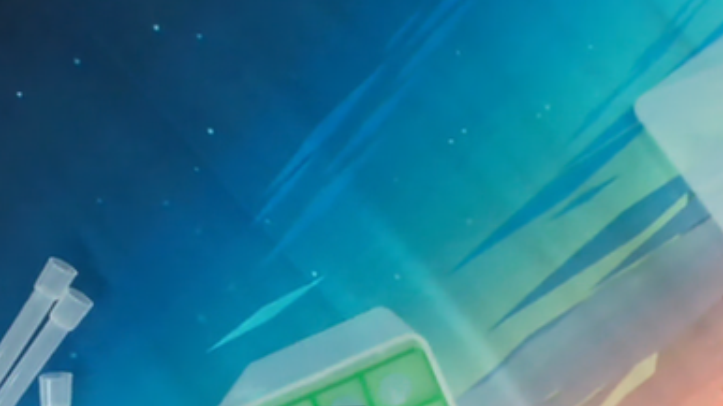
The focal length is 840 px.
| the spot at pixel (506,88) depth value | 429 mm |
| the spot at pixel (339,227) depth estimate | 423 mm |
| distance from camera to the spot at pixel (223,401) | 419 mm |
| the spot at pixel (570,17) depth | 430 mm |
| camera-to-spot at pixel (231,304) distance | 420 mm |
